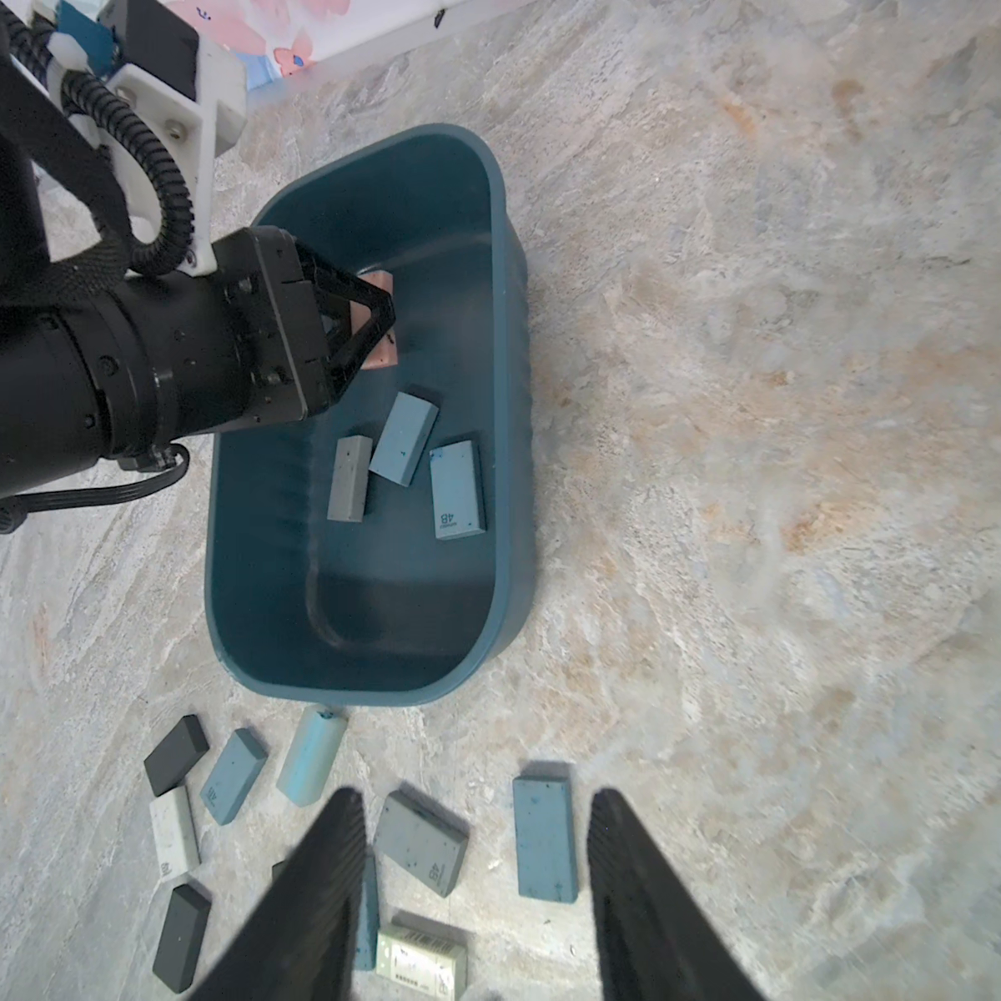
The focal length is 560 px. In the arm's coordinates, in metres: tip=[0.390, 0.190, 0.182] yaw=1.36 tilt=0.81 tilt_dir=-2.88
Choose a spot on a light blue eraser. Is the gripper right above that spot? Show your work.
Light blue eraser: at (455, 490)
Going straight down, the gripper lands at: (651, 717)
Gap right in the picture ≈ -0.088 m
Gap up in the picture ≈ 0.099 m
Picture right, in the arm's axes = (cos(yaw), sin(yaw)) = (cos(1.36), sin(1.36)) = (0.209, 0.978)
Picture up, in the arm's axes = (-sin(yaw), cos(yaw)) = (-0.978, 0.209)
Move = gap right × picture right + gap up × picture up = -0.088 × (0.209, 0.978) + 0.099 × (-0.978, 0.209) = (-0.115, -0.065) m
New position = tip + move = (0.390, 0.190) + (-0.115, -0.065) = (0.275, 0.125) m
Length of the move = √((-0.115)² + (-0.065)²) = 0.132 m
Lined up (within 0.02 m)? 0.132 ≥ 0.02, so no
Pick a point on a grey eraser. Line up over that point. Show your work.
Grey eraser: at (422, 844)
Going straight down, the gripper lands at: (651, 717)
Gap right in the picture ≈ -0.108 m
Gap up in the picture ≈ -0.058 m
Picture right, in the arm's axes = (cos(yaw), sin(yaw)) = (cos(1.36), sin(1.36)) = (0.209, 0.978)
Picture up, in the arm's axes = (-sin(yaw), cos(yaw)) = (-0.978, 0.209)
Move = gap right × picture right + gap up × picture up = -0.108 × (0.209, 0.978) + (-0.058) × (-0.978, 0.209) = (0.034, -0.118) m
New position = tip + move = (0.390, 0.190) + (0.034, -0.118) = (0.424, 0.072) m
Length of the move = √(0.034² + (-0.118)²) = 0.123 m
Lined up to begin with (within 0.02 m)? 0.123 ≥ 0.02, so no
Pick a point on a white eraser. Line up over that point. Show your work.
White eraser: at (418, 957)
Going straight down, the gripper lands at: (651, 717)
Gap right in the picture ≈ -0.108 m
Gap up in the picture ≈ -0.102 m
Picture right, in the arm's axes = (cos(yaw), sin(yaw)) = (cos(1.36), sin(1.36)) = (0.209, 0.978)
Picture up, in the arm's axes = (-sin(yaw), cos(yaw)) = (-0.978, 0.209)
Move = gap right × picture right + gap up × picture up = -0.108 × (0.209, 0.978) + (-0.102) × (-0.978, 0.209) = (0.077, -0.127) m
New position = tip + move = (0.390, 0.190) + (0.077, -0.127) = (0.467, 0.063) m
Length of the move = √(0.077² + (-0.127)²) = 0.149 m
Lined up to begin with (within 0.02 m)? 0.149 ≥ 0.02, so no
